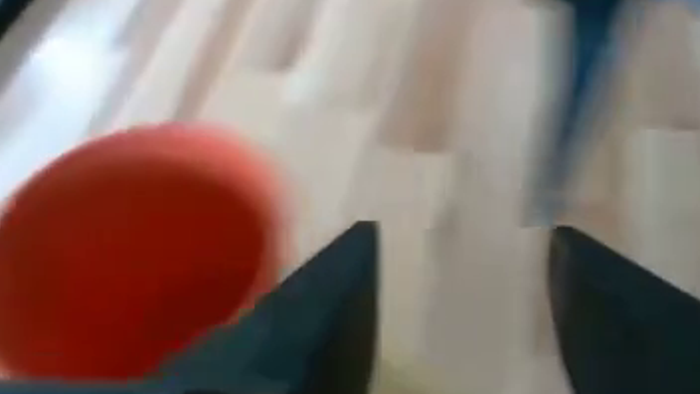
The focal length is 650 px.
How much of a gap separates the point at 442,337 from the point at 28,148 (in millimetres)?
237

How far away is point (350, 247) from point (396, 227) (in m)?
0.201

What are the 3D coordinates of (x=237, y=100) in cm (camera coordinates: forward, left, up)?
(35.4, 5.9, 5.3)

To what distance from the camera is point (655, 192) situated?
0.288m

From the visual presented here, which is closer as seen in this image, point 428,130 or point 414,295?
point 414,295

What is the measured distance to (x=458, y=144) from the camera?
31.8 centimetres

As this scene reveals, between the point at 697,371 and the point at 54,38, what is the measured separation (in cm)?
41.7

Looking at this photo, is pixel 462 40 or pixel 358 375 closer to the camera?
pixel 358 375

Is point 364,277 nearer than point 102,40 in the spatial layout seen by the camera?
Yes

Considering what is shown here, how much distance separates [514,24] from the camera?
0.363 m

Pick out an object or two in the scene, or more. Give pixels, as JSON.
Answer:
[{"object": "cup", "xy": [126, 251]}]

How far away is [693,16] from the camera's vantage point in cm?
35.0

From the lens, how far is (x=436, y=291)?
0.275 m

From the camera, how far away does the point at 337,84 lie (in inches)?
13.85

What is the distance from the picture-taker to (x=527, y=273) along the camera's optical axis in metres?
0.273

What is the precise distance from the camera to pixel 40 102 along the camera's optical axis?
1.216 ft

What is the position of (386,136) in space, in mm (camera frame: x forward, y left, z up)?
(327, -20, 31)

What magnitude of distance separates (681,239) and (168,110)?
0.265 m
